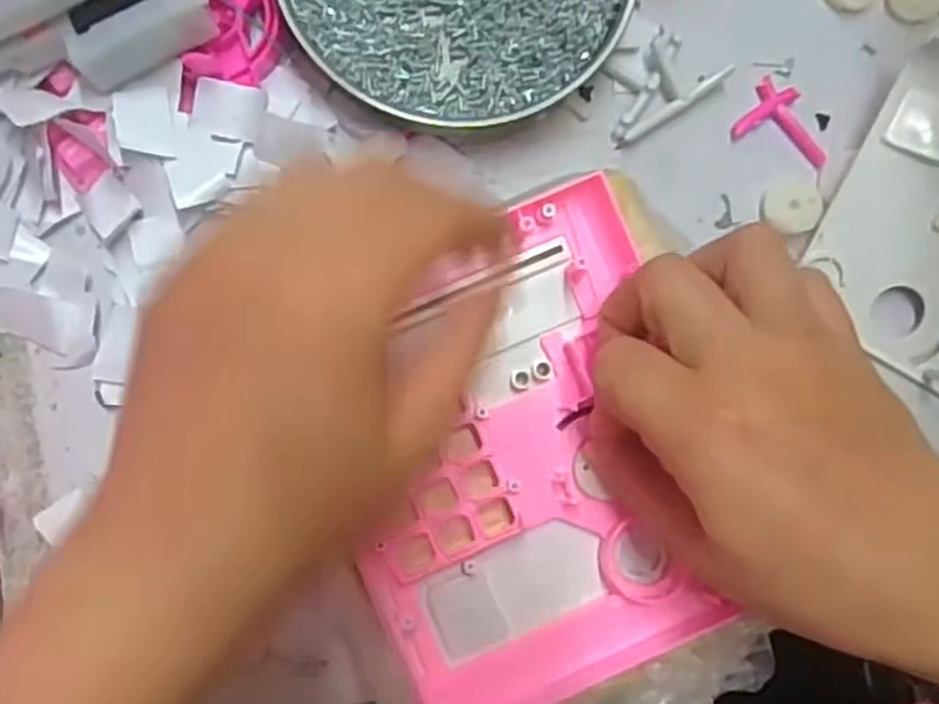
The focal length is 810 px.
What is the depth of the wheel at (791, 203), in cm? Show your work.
Opposite edges: (760, 207), (823, 207)
True span ≈ 2.6 cm
Span in pixels = 823 - 760 = 63 px
Depth = focal length × true span / span in pixels = 810 × 2.6 / 63 = 33.4 cm
